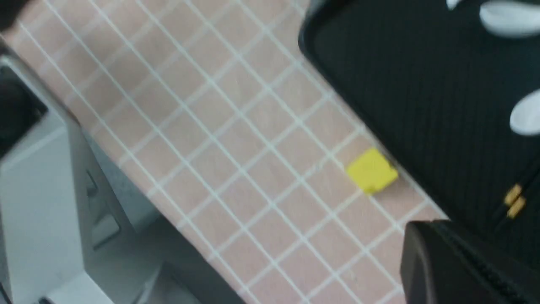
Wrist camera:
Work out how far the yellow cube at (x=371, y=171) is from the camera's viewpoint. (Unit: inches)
approx. 13.8 in
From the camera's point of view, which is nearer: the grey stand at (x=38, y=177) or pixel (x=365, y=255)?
pixel (x=365, y=255)
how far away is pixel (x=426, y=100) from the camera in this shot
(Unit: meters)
approx. 0.378 m
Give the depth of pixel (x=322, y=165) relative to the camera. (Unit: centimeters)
approx. 39.6 cm
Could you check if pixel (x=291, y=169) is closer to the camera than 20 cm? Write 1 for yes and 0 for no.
0
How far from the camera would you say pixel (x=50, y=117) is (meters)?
approx. 0.432 m
